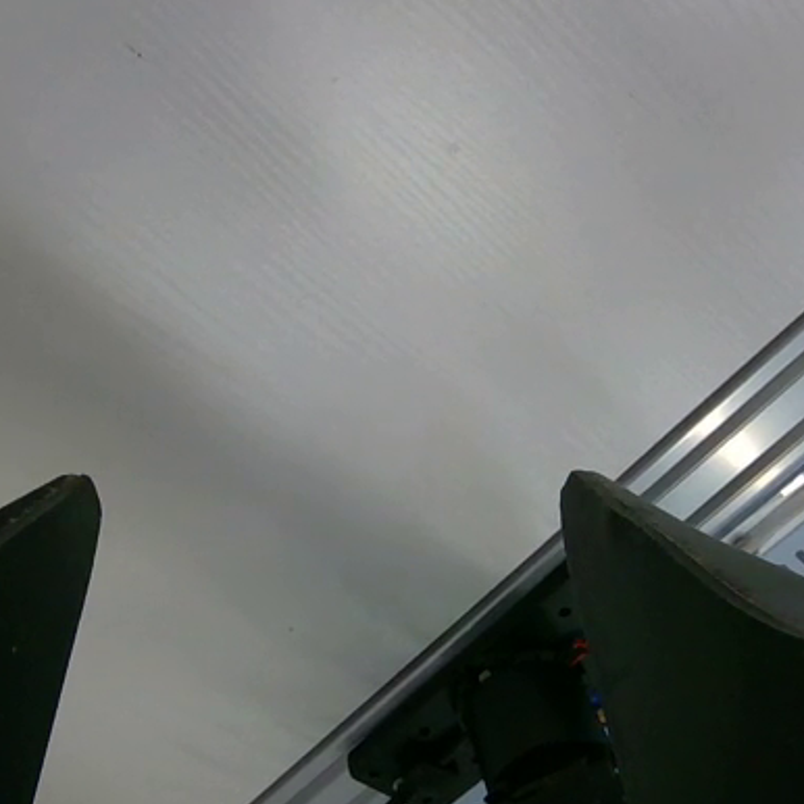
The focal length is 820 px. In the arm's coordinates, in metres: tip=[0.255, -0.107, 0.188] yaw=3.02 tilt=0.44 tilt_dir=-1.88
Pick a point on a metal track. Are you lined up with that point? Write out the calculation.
Metal track: at (790, 421)
Where the gripper would land: (289, 246)
Error right in the picture ≈ 0.228 m
Error up in the picture ≈ -0.091 m
Picture right, in the arm's axes = (cos(yaw), sin(yaw)) = (cos(3.02), sin(3.02)) = (-0.993, 0.121)
Picture up, in the arm's axes = (-sin(yaw), cos(yaw)) = (-0.121, -0.993)
Move = error right × picture right + error up × picture up = 0.228 × (-0.993, 0.121) + (-0.091) × (-0.121, -0.993) = (-0.215, 0.118) m
New position = tip + move = (0.255, -0.107) + (-0.215, 0.118) = (0.040, 0.011) m
Length of the move = √((-0.215)² + 0.118²) = 0.245 m
Lined up (within 0.02 m)? 0.245 ≥ 0.02, so no
